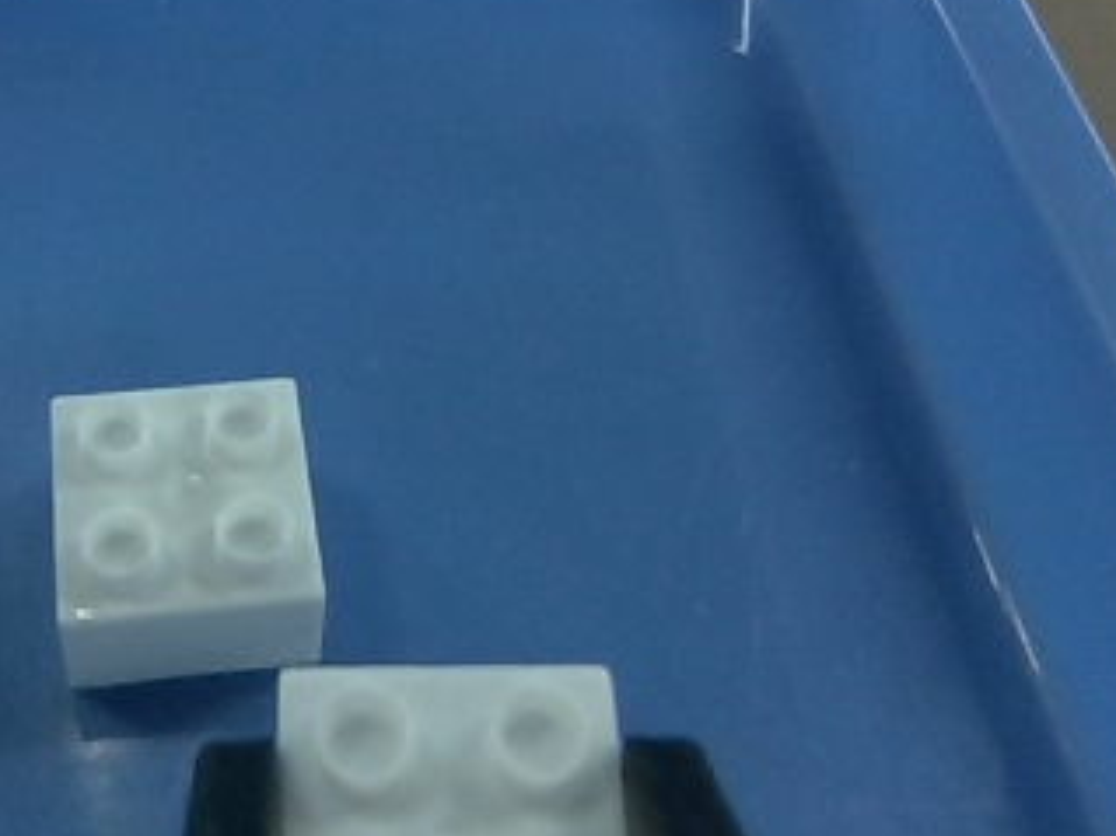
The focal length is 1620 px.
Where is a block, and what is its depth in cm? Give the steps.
Location: (187, 543)
Endpoints: (172, 390), (197, 673)
Span in pixels = sqrt((197 - 172)**2 + (673 - 390)**2) = 284 px
Actual span ~ 3.5 cm
Distance from the camera = focal length * actual span / span in pixels = 1620 * 3.5 / 284 = 20.0 cm
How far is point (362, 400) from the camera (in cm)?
23.3
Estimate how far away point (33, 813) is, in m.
0.195
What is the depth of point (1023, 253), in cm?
22.3
